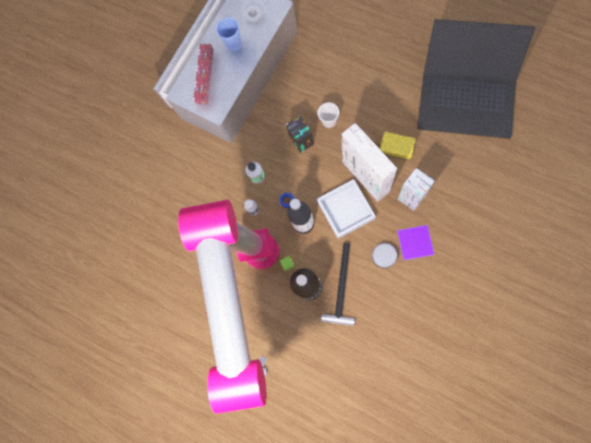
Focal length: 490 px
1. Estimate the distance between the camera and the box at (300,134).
172 centimetres
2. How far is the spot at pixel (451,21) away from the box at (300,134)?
64 centimetres
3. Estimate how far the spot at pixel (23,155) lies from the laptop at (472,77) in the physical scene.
176 centimetres
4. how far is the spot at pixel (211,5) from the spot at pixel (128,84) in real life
46 centimetres
